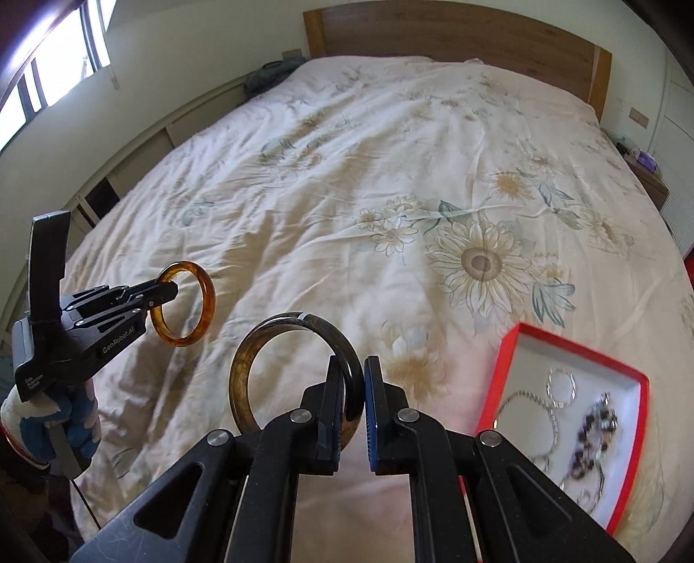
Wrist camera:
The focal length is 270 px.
In this picture, how far from the camera is the tray located at x=520, y=333 in centimeters? Leave out the unit.
20.6

At what distance from the camera does point x=162, y=360 appear in centimeters? Leave out the unit.
25.9

Tell me how far into the scene point x=520, y=404 sits, measured from the camera. (in centimeters) Leave out the unit.
19.5

point x=160, y=119 or point x=440, y=279 nearer to camera
point x=440, y=279

Tell me the distance from the camera to point x=460, y=119. (in centimeters) Leave out the unit.
53.5

how far away is the tray located at x=520, y=333 from point x=460, y=119
(in centimeters) Leave out the unit.
59.9

How far away from the viewer does point x=397, y=161 sit in centimeters? Leave out the unit.
42.1

